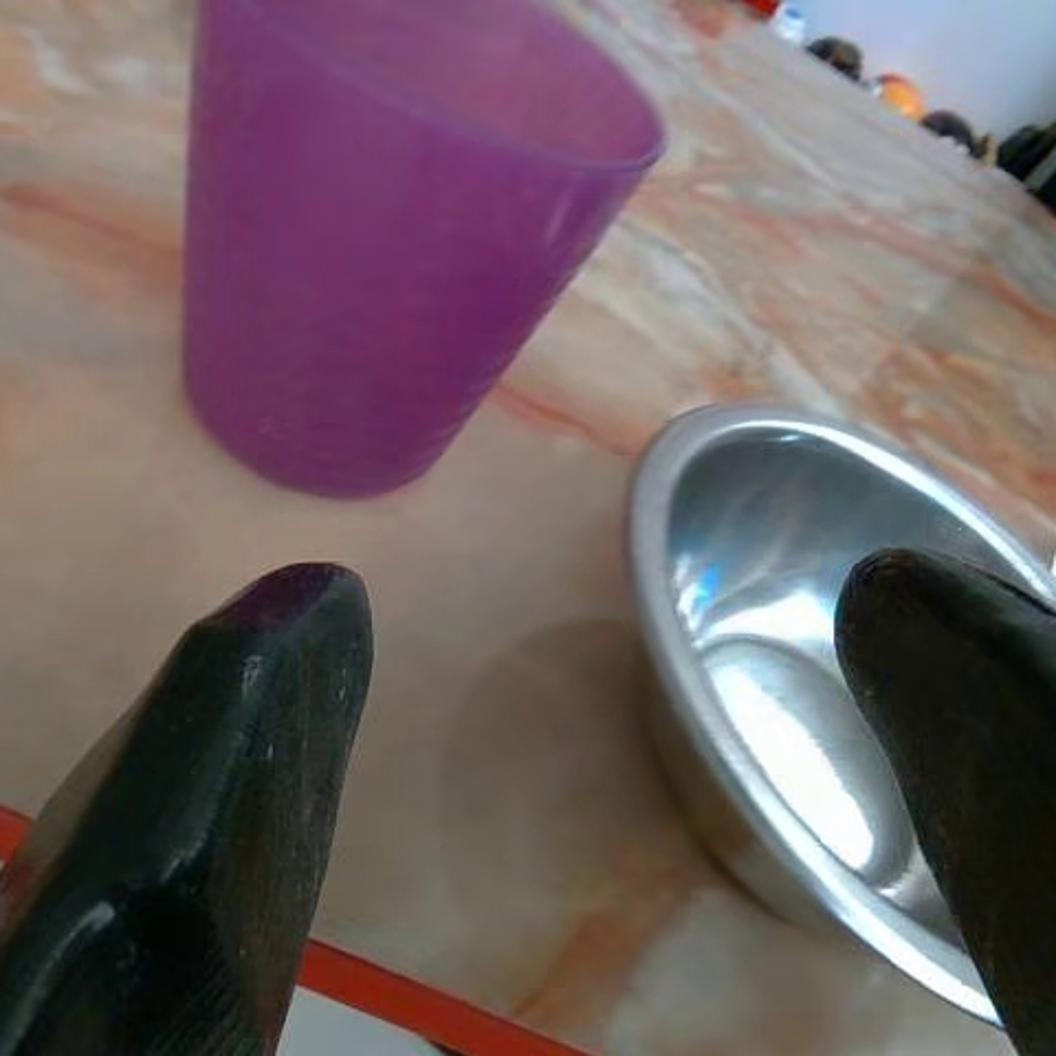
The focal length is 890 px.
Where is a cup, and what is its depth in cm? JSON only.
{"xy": [388, 232], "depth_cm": 11.8}
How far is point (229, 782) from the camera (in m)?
0.060
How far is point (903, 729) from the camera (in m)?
0.092
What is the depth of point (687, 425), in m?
0.167
